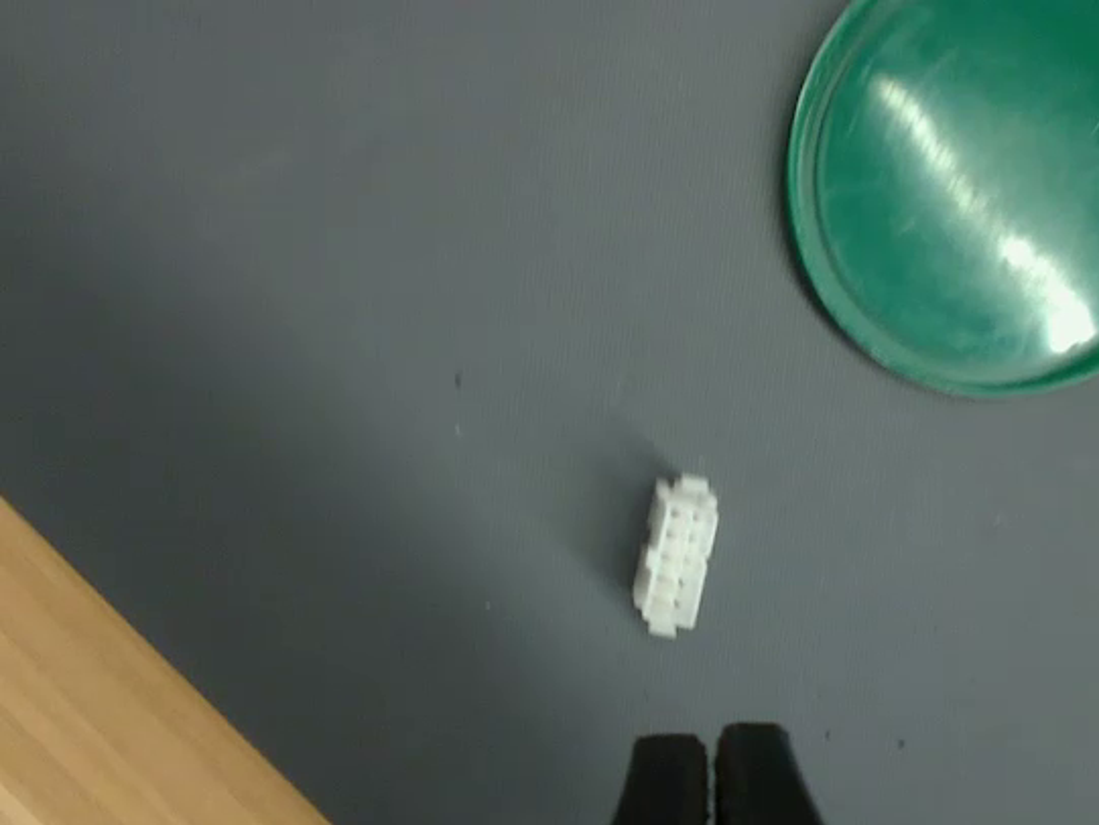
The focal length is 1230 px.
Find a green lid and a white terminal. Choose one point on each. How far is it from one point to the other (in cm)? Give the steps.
Green lid: pixel (1014, 189), depth ≈ 23.7 cm
White terminal: pixel (677, 553), depth ≈ 22.9 cm
Gap across the image ≈ 9.4 cm
Depth gap = 23.7 - 22.9 = 0.8 cm
Distance = sqrt(gap across the image^2 + depth gap^2) = sqrt(9.4^2 + 0.8^2) = 9.4 cm
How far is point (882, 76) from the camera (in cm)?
23.3
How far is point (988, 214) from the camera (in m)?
0.24
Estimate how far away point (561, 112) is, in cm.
23.5
